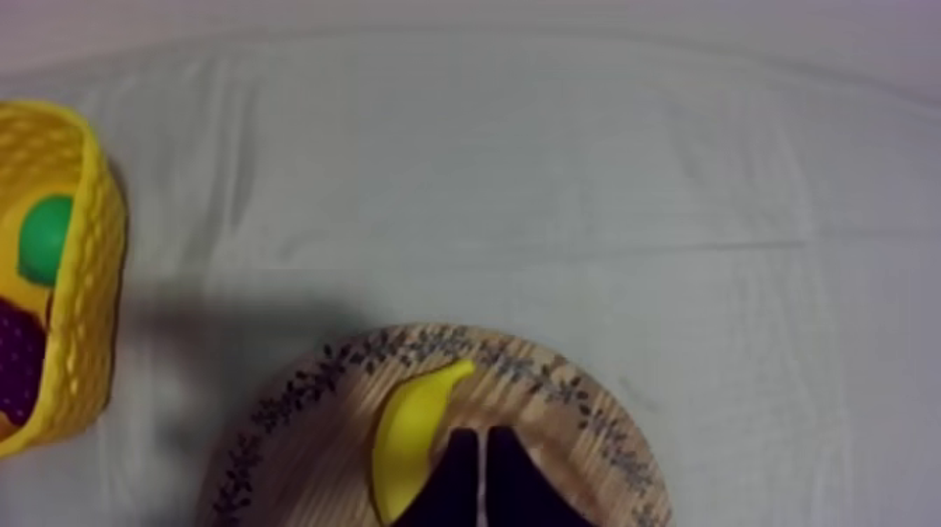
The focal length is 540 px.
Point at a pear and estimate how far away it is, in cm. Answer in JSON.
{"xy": [45, 238], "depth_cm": 30.1}
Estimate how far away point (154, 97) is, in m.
0.40
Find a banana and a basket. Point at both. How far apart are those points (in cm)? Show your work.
Banana: at (412, 435), depth ≈ 35.6 cm
Basket: at (91, 296), depth ≈ 28.5 cm
Difference across the image ≈ 22.4 cm
Depth difference = 35.6 - 28.5 = 7.1 cm
Straight-line distance = √(difference across the image² + depth difference²) = √(22.4² + 7.1²) = 23.5 cm
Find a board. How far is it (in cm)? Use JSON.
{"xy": [301, 456], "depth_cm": 34.9}
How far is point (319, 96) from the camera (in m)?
0.44
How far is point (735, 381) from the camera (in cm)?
40.9
